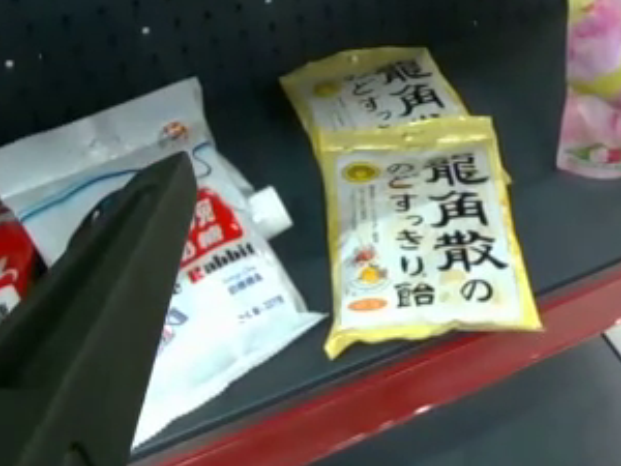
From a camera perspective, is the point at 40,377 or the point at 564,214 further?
the point at 564,214

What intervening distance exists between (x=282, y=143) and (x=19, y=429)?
478 mm

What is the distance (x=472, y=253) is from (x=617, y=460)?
467mm

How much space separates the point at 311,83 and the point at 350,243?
0.608 ft

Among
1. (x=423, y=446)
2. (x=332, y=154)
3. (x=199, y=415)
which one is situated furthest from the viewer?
(x=423, y=446)

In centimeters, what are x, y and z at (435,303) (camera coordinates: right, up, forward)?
(7.6, -4.3, 40.9)

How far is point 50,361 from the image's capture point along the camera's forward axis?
8.8cm

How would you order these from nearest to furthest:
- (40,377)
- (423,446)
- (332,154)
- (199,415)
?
(40,377)
(199,415)
(332,154)
(423,446)

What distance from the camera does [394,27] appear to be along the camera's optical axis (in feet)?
1.968

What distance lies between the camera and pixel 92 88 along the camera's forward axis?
552 mm

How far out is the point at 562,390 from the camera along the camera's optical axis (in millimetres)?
799

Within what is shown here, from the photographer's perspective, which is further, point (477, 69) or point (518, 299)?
point (477, 69)

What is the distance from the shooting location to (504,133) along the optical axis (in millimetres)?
535

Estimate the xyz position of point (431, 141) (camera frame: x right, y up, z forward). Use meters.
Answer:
(0.092, 0.069, 0.509)

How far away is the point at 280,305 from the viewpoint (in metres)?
0.426

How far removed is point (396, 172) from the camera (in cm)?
48.7

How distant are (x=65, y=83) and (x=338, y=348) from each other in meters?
0.300

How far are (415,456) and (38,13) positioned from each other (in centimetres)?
58.0

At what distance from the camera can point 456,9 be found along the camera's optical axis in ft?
1.988

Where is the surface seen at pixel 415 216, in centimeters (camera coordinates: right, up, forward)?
(7.1, 1.1, 45.5)

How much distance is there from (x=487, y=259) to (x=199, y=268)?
0.179m

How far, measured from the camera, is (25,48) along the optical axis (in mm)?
514

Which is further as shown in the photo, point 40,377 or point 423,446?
point 423,446
